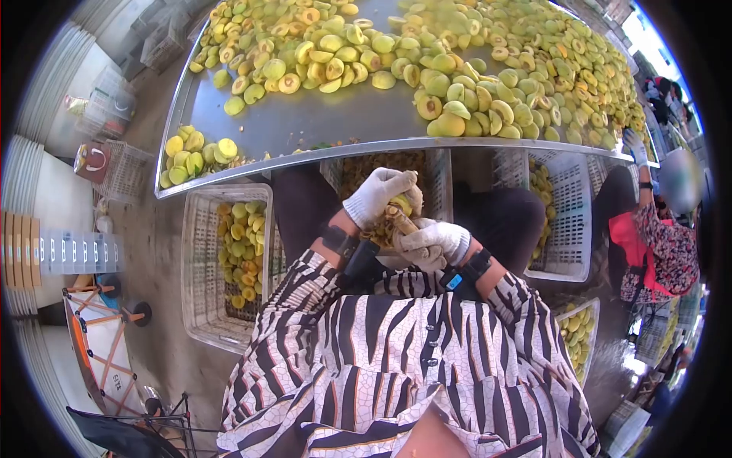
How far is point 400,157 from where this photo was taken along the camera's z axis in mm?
808

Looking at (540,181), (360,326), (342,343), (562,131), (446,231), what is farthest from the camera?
(540,181)

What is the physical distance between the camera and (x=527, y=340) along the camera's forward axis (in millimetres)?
242

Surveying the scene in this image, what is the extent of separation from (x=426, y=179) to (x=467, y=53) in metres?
0.462

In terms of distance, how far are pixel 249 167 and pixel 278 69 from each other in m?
0.262

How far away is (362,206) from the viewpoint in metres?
0.374

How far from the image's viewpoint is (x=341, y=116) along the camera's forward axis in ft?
1.692

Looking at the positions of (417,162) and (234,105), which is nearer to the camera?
(234,105)

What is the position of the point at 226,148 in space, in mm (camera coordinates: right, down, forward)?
(-317, -199, 477)

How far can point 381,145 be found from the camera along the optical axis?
0.442m

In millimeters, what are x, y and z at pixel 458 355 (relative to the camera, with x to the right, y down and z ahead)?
(117, 144, 226)

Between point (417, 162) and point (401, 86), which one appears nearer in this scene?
point (401, 86)

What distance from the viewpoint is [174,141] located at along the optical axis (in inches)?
18.19

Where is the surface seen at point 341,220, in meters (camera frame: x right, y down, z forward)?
(-0.027, -0.017, 0.385)

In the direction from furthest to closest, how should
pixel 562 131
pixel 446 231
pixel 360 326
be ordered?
pixel 562 131 → pixel 446 231 → pixel 360 326

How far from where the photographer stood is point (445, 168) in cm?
60.2

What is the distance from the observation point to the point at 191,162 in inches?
18.70

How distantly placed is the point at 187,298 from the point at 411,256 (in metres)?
0.759

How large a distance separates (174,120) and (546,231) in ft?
4.868

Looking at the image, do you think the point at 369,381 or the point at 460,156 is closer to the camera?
the point at 369,381

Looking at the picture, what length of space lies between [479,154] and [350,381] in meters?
0.963

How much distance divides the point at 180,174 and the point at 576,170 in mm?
1366

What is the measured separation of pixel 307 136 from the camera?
0.502 metres
